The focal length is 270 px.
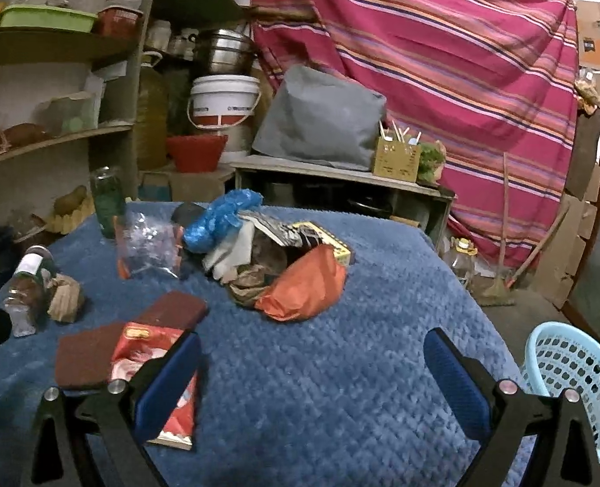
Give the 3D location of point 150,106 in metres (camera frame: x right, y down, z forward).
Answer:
(-0.571, -0.524, 0.815)

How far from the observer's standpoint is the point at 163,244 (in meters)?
0.31

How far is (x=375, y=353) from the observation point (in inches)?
9.07

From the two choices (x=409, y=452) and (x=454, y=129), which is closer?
(x=409, y=452)

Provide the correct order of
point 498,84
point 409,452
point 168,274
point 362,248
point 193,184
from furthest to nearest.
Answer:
point 498,84 > point 193,184 > point 362,248 > point 168,274 > point 409,452

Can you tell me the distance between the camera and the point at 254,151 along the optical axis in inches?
43.48

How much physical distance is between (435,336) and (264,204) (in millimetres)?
952

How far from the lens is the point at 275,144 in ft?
3.34

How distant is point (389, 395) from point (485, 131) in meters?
1.37

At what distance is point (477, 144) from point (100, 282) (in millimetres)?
1489

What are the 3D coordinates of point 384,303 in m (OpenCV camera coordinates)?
(0.101, 0.071, 0.306)

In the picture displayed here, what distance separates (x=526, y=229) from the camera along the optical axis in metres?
1.16

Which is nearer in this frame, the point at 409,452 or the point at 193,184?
the point at 409,452

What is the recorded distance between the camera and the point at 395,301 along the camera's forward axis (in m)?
0.31

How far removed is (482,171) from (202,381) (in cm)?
145.8

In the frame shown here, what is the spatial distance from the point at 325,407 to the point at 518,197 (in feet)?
5.08

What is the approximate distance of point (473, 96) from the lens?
95.3 cm

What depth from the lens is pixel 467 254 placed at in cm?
102.7

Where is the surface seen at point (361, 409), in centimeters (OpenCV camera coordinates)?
(4.6, 12.7, 17.4)

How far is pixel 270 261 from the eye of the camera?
29.3 cm

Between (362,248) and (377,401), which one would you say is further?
(362,248)

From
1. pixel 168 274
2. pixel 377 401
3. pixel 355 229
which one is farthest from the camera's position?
pixel 355 229

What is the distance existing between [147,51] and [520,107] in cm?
171.8
